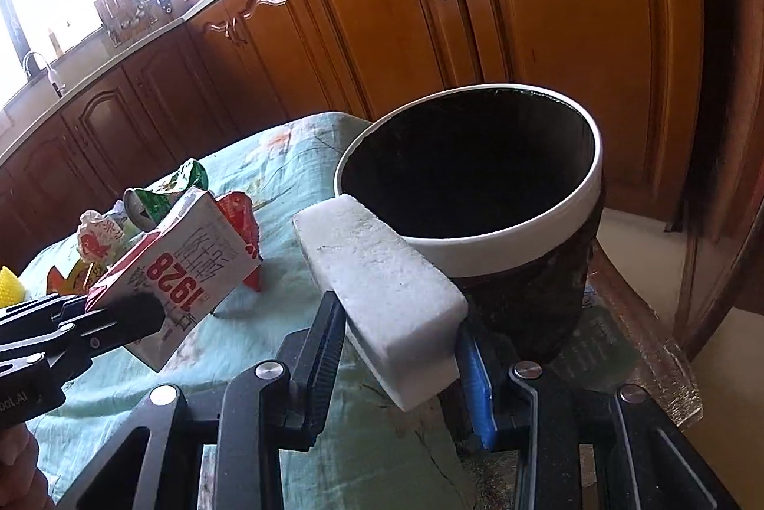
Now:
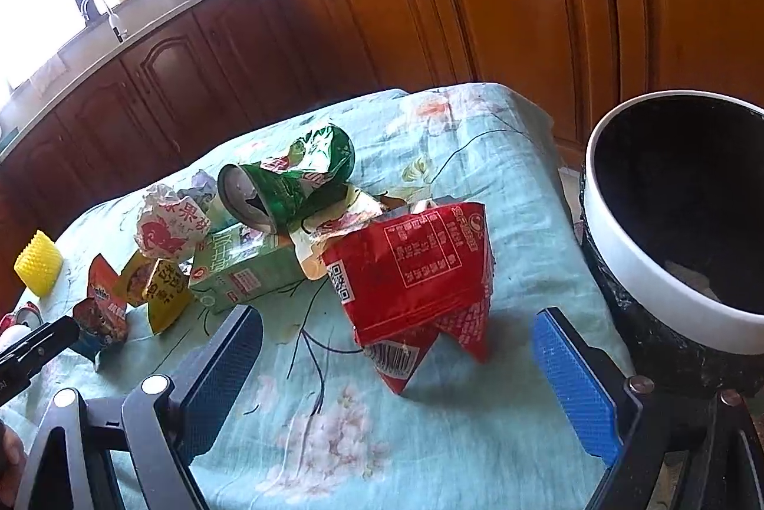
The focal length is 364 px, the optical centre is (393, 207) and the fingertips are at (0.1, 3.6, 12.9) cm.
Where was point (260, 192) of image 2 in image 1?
[146, 207]
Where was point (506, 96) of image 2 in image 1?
[335, 121]
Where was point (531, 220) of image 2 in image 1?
[306, 204]
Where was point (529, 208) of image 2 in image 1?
[309, 197]
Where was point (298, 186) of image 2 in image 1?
[165, 202]
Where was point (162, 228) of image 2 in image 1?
[93, 238]
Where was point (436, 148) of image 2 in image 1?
[270, 168]
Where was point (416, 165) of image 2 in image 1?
[256, 182]
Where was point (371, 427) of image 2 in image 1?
[197, 336]
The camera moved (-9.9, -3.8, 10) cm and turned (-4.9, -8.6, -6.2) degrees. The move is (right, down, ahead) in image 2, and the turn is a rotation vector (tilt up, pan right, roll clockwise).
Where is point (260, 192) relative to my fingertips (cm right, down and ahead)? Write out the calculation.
Same point in image 1: (146, 207)
Lens distortion: too large to triangulate
Depth by eye ≈ 18.7 cm
Right of the camera ≈ -7.2 cm
Down from the camera ≈ -0.8 cm
From the fingertips = (right, down, depth) - fingertips = (-7.2, -0.8, 18.7) - (0.1, 3.6, 12.9) = (-7.3, -4.4, 5.8) cm
Is that point where the fingertips would close? no
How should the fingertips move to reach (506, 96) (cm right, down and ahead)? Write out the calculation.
Same point in image 1: (335, 121)
Lens distortion: too large to triangulate
Depth by eye ≈ 31.9 cm
Right of the camera ≈ 10.6 cm
Down from the camera ≈ -10.4 cm
From the fingertips = (right, down, depth) - fingertips = (10.6, -10.4, 31.9) - (0.1, 3.6, 12.9) = (10.5, -14.0, 19.0) cm
Is that point where the fingertips would close? no
